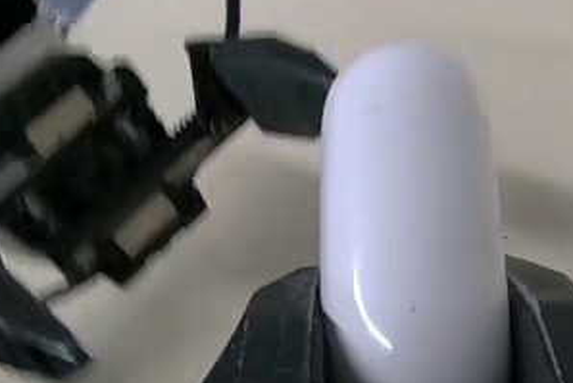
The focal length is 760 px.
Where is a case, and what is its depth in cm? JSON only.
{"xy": [414, 228], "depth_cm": 8.1}
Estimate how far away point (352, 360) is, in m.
0.076
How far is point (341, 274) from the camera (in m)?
0.081
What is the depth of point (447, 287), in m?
0.077
